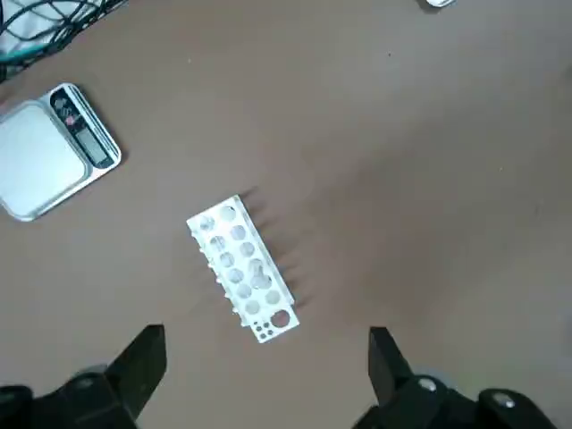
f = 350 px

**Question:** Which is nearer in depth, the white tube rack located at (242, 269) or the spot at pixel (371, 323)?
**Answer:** The white tube rack located at (242, 269)

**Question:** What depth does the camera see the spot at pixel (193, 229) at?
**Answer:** 521 mm

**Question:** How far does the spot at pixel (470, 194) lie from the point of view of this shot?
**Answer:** 633 mm

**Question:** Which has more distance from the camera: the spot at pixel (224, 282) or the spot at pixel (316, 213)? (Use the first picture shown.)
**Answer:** The spot at pixel (316, 213)

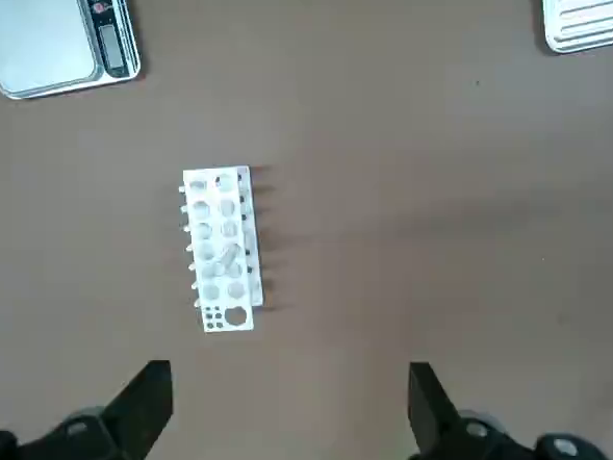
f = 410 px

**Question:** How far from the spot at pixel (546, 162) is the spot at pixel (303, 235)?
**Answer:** 380 mm

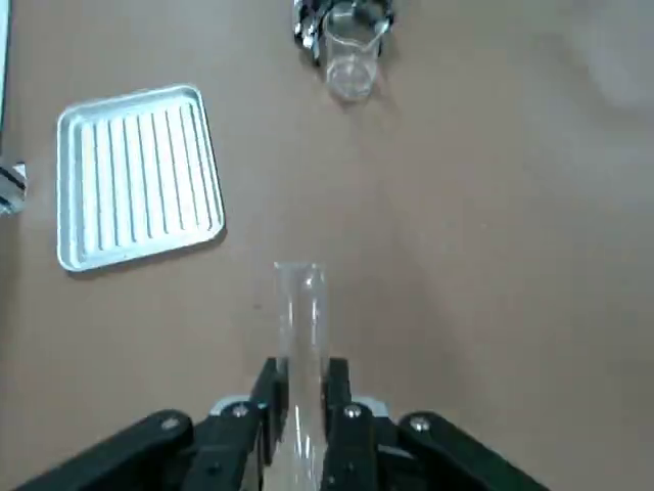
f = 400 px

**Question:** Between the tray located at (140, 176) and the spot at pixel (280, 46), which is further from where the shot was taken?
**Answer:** The spot at pixel (280, 46)

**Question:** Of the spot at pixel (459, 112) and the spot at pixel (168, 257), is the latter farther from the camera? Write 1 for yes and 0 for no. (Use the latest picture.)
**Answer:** 0

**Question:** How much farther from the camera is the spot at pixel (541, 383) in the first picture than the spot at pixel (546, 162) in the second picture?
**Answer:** 100 mm

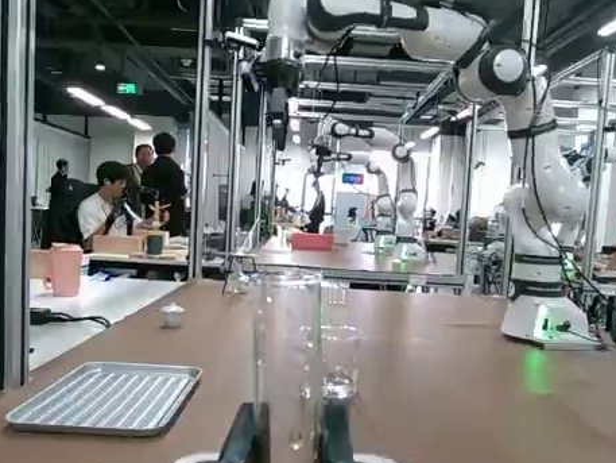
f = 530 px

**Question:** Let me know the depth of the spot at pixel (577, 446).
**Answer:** 647 mm

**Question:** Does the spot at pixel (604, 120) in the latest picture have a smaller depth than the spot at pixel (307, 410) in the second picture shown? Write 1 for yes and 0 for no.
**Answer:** 0

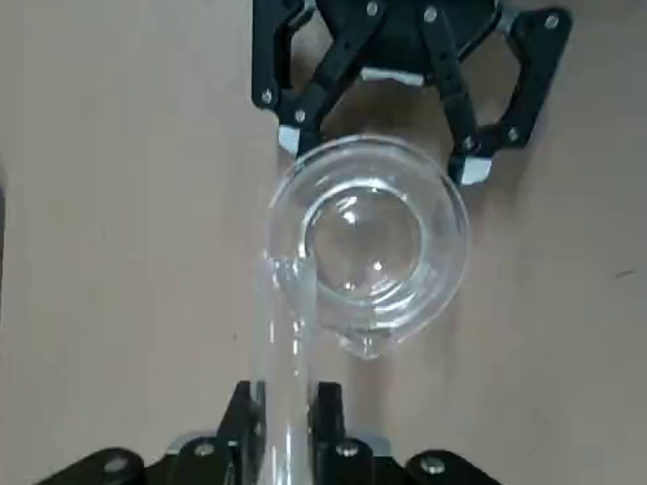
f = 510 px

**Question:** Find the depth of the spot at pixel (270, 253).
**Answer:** 187 mm

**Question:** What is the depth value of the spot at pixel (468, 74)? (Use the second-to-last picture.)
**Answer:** 1148 mm

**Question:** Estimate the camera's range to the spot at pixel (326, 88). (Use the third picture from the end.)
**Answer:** 589 mm

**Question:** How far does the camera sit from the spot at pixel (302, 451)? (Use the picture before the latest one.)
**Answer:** 133 mm

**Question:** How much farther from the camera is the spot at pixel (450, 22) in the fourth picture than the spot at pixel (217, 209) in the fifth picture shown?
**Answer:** 849 mm

